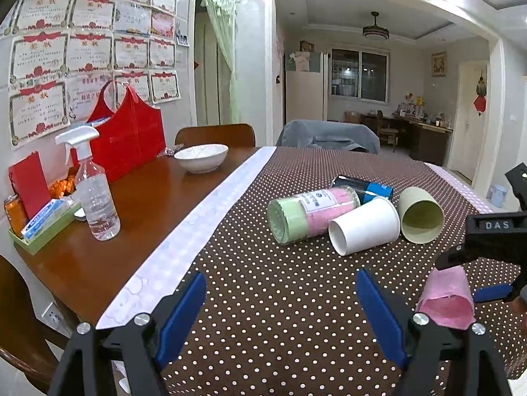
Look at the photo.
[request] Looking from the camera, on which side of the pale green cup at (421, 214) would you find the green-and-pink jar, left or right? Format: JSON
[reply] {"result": "left"}
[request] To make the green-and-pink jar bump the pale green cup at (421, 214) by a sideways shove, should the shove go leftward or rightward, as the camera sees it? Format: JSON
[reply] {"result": "rightward"}
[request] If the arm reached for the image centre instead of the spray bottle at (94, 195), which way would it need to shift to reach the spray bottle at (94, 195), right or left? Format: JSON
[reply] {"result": "left"}
